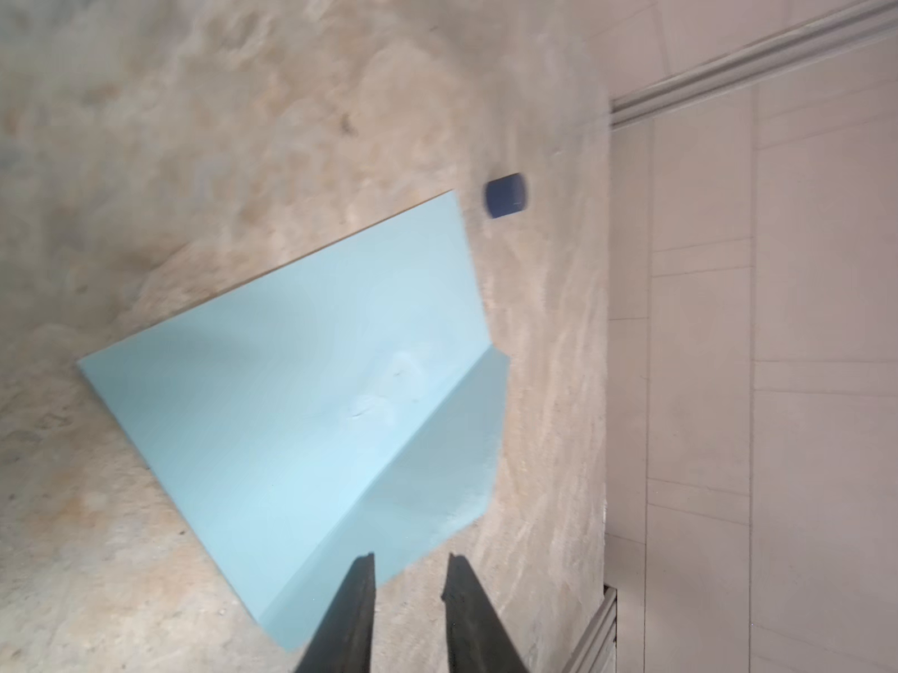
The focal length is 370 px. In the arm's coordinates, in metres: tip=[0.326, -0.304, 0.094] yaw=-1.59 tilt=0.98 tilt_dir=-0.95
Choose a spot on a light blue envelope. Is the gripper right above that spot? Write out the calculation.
Light blue envelope: at (307, 405)
Going straight down, the gripper lands at: (245, 508)
Offset right in the picture: about 0.026 m
Offset up in the picture: about 0.036 m
Picture right, in the arm's axes = (cos(yaw), sin(yaw)) = (cos(-1.59), sin(-1.59)) = (-0.019, -1.000)
Picture up, in the arm's axes = (-sin(yaw), cos(yaw)) = (1.000, -0.019)
Move = offset right * picture right + offset up * picture up = 0.026 * (-0.019, -1.000) + 0.036 * (1.000, -0.019) = (0.036, -0.027) m
Goal = tip + move = (0.326, -0.304) + (0.036, -0.027) = (0.362, -0.331) m
Distance to move = sqrt(0.036^2 + (-0.027)^2) = 0.045 m
Lined up (within 0.02 m)? 0.045 >= 0.02, so no
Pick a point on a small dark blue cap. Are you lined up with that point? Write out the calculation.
Small dark blue cap: at (505, 192)
Going straight down, the gripper lands at: (245, 508)
Offset right in the picture: about 0.178 m
Offset up in the picture: about 0.174 m
Picture right, in the arm's axes = (cos(yaw), sin(yaw)) = (cos(-1.59), sin(-1.59)) = (-0.019, -1.000)
Picture up, in the arm's axes = (-sin(yaw), cos(yaw)) = (1.000, -0.019)
Move = offset right * picture right + offset up * picture up = 0.178 * (-0.019, -1.000) + 0.174 * (1.000, -0.019) = (0.171, -0.181) m
Goal = tip + move = (0.326, -0.304) + (0.171, -0.181) = (0.497, -0.485) m
Distance to move = sqrt(0.171^2 + (-0.181)^2) = 0.249 m
Lined up (within 0.02 m)? 0.249 >= 0.02, so no
